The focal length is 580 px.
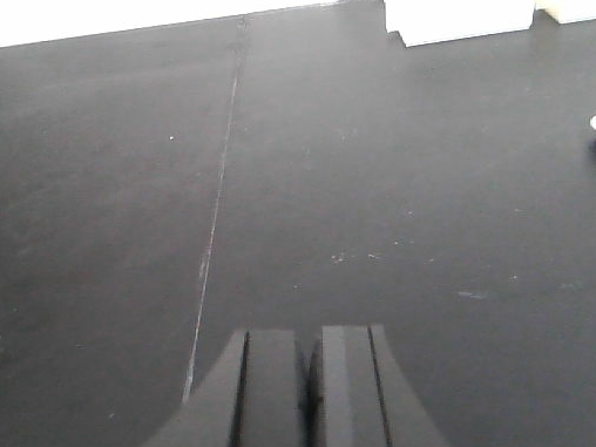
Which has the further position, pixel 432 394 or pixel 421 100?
pixel 421 100

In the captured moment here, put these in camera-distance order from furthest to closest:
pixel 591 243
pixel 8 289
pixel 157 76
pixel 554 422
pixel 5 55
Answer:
pixel 5 55 > pixel 157 76 > pixel 8 289 > pixel 591 243 > pixel 554 422

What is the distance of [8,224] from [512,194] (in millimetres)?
344

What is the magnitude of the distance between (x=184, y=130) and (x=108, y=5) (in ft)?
1.18

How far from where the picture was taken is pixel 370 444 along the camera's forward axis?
80 millimetres

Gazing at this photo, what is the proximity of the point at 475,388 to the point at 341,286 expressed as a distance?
0.300ft

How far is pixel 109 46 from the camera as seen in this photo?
719mm

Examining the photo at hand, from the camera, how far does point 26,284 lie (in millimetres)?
359

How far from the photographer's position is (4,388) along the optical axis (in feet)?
0.96

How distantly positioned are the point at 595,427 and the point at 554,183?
17.8cm

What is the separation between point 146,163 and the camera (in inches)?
18.29

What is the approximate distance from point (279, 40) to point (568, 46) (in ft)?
0.98

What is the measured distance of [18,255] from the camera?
0.39 m

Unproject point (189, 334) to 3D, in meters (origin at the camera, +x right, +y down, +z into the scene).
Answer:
(-0.057, 0.059, 0.306)

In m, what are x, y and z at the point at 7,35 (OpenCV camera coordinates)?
(-0.382, -0.248, 0.776)

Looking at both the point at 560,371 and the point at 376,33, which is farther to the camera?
the point at 376,33

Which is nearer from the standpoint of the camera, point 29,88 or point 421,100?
point 421,100

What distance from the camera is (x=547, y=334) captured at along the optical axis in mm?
276

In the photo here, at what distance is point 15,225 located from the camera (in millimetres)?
414

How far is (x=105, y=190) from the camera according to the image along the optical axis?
439 millimetres

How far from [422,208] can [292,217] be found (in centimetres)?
8.4

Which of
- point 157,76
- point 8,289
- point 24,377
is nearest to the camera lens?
point 24,377

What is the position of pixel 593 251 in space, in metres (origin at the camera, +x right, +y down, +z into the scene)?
(0.161, 0.015, 0.316)
